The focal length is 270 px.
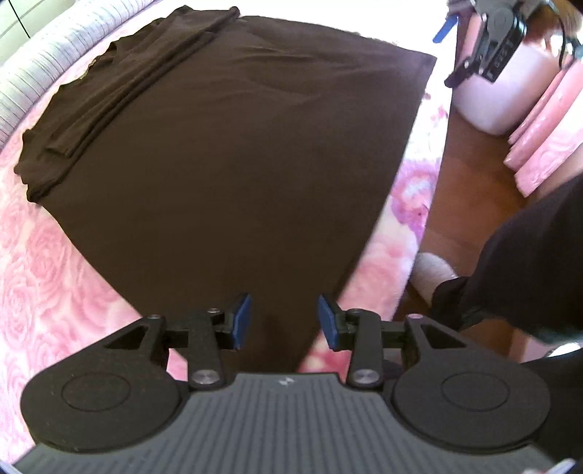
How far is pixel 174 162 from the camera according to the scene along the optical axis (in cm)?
26.7

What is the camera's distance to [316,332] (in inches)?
7.88

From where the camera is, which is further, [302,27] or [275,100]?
[302,27]

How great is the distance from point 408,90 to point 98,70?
58.5cm

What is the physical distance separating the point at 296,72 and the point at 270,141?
0.417ft

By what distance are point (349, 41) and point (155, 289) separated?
0.425 metres

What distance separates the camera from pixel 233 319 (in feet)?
0.344

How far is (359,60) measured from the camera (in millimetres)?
310

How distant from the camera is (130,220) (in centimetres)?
24.7

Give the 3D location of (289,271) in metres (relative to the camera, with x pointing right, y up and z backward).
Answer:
(0.001, -0.027, -0.218)

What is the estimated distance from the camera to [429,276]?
60.9 cm

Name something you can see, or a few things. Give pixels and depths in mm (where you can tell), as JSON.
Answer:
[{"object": "white container", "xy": [502, 98]}, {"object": "grey ribbed headboard", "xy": [43, 73]}, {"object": "dark brown garment", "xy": [233, 153], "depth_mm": 264}, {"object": "pink rose-patterned bedspread", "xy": [39, 276]}]

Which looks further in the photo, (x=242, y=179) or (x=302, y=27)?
(x=302, y=27)

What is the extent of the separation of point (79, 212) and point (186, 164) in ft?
0.505

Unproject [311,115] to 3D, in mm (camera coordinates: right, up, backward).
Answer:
(25, 134, -274)

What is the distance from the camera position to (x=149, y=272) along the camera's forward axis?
0.225 metres

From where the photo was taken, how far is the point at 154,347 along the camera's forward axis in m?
0.074

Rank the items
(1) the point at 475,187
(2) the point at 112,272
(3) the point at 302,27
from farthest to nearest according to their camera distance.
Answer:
(1) the point at 475,187 > (3) the point at 302,27 > (2) the point at 112,272
